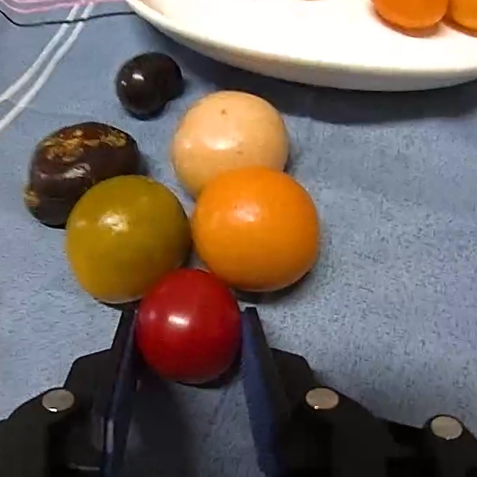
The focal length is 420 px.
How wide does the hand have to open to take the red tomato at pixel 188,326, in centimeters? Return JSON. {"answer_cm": 2.8}
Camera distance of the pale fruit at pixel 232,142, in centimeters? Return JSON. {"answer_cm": 13.8}
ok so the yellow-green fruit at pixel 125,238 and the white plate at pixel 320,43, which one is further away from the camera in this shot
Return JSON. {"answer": "white plate"}
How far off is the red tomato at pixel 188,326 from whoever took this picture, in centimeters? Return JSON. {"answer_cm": 10.6}
